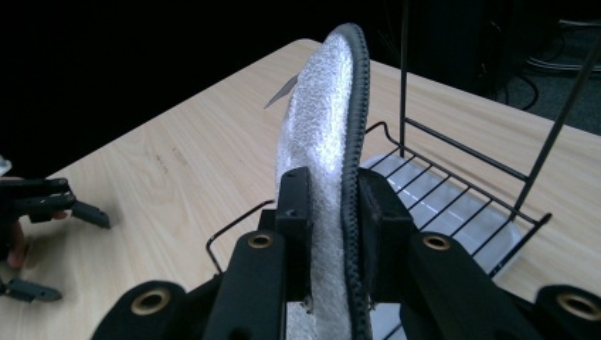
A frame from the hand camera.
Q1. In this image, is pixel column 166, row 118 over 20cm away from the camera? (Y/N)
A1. Y.

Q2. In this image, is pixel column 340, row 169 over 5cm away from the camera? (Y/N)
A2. Y.

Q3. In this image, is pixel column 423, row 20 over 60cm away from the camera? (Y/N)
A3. Y.

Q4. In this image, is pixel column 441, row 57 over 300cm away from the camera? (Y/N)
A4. N.

